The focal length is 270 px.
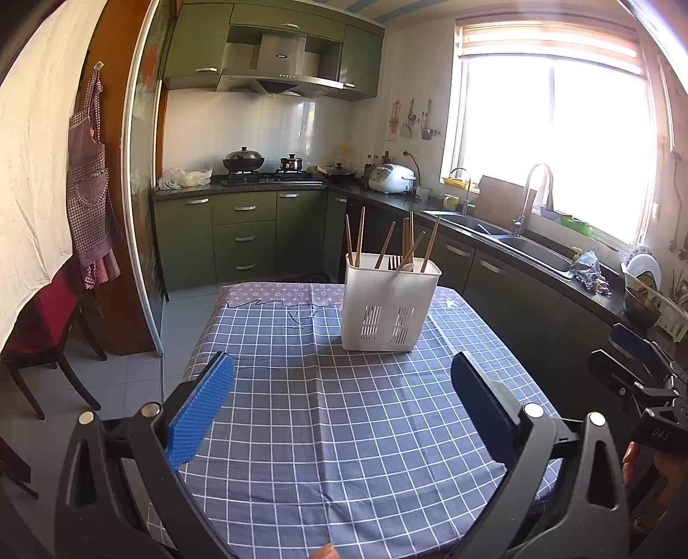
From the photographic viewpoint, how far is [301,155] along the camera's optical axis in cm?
220.8

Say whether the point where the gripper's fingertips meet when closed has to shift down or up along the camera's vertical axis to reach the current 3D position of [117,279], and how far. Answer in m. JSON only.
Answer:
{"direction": "up", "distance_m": 0.047}

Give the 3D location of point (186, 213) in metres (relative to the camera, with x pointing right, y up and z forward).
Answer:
(-1.013, 0.443, 1.479)

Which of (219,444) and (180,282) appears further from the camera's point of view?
(180,282)

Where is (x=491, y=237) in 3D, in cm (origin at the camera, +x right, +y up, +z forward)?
(63.6, 18.8, 99.0)

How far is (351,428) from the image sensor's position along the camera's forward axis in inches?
12.02

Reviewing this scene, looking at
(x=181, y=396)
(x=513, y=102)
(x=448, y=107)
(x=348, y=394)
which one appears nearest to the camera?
(x=181, y=396)

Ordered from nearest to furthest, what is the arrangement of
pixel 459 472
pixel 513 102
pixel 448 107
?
1. pixel 459 472
2. pixel 513 102
3. pixel 448 107

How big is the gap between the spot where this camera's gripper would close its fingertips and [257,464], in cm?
23.0

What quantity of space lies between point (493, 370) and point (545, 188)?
1271 mm

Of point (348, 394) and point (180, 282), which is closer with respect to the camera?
point (348, 394)

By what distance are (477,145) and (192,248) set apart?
2.055m

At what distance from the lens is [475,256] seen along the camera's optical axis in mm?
965

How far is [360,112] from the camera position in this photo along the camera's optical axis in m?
2.128

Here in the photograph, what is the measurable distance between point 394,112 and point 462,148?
2.309 ft

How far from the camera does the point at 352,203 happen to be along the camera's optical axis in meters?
1.676

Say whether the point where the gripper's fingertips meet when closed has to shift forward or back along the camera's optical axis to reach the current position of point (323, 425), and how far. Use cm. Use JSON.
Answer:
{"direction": "forward", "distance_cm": 17.6}

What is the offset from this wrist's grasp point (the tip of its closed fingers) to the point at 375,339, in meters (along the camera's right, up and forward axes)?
(0.056, -0.062, 0.303)

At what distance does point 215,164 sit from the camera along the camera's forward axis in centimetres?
185.3

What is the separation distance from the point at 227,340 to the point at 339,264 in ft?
5.109

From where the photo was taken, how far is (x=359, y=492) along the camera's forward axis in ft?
0.733

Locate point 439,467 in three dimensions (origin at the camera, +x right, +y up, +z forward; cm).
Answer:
(12.0, -22.9, 25.2)

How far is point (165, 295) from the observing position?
164.5 cm

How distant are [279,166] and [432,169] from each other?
129.8 cm

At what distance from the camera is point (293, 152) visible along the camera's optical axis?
7.098 ft

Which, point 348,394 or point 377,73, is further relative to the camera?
point 377,73

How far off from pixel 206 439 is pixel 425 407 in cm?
30.3
